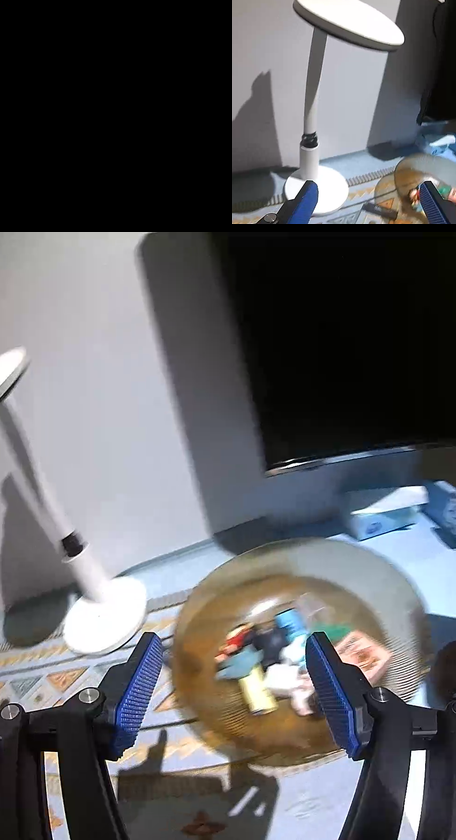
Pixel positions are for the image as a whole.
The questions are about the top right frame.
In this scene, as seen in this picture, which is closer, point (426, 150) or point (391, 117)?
point (391, 117)

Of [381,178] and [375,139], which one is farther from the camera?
[375,139]

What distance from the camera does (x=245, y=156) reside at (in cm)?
38.5

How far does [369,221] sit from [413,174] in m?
0.209

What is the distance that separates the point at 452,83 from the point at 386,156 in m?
0.324

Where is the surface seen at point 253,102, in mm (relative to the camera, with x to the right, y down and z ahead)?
(-204, -27, 352)

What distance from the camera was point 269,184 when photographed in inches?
15.30

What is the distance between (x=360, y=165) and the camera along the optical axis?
505mm

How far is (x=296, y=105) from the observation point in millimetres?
401

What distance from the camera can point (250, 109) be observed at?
353 millimetres

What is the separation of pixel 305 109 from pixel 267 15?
0.220 meters

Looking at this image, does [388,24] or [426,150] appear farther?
[426,150]

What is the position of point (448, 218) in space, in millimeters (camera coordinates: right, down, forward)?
(49, 50, 60)

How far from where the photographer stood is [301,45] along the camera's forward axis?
350 millimetres

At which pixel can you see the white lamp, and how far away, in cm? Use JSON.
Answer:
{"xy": [332, 191], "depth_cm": 38.0}

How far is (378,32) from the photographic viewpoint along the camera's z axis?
178mm

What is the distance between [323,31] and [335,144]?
37.5cm

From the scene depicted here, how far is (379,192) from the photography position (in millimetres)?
412
